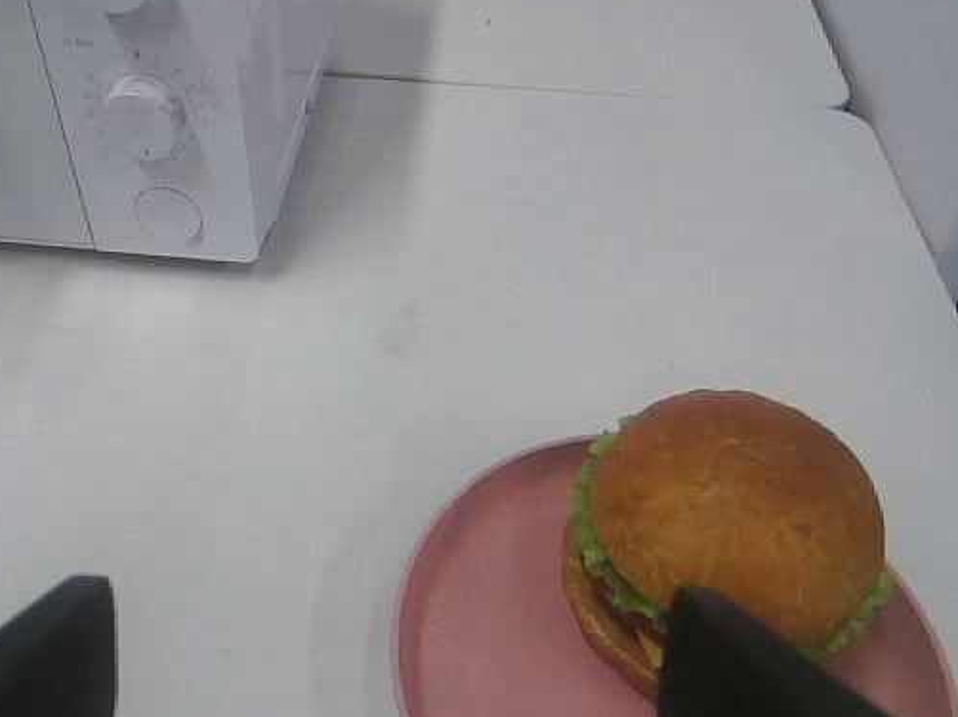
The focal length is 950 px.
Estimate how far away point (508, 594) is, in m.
0.401
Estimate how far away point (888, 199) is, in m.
0.610
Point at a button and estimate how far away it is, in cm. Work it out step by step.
Pixel: (166, 214)
Edge pixels: (136, 214), (201, 214)
Apparent size = 201 - 136 = 65 px
True size ~ 3.6 cm
Depth = focal length * true size / apparent size = 950 * 3.6 / 65 = 52.6 cm
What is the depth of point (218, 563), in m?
0.418
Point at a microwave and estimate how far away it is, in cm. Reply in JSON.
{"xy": [121, 115], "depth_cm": 45.4}
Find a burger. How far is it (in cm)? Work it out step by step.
Pixel: (718, 491)
Edge pixels: (563, 568), (875, 496)
Apparent size = sqrt((875 - 563)**2 + (568 - 496)**2) = 320 px
True size ~ 11.8 cm
Depth = focal length * true size / apparent size = 950 * 11.8 / 320 = 35.0 cm
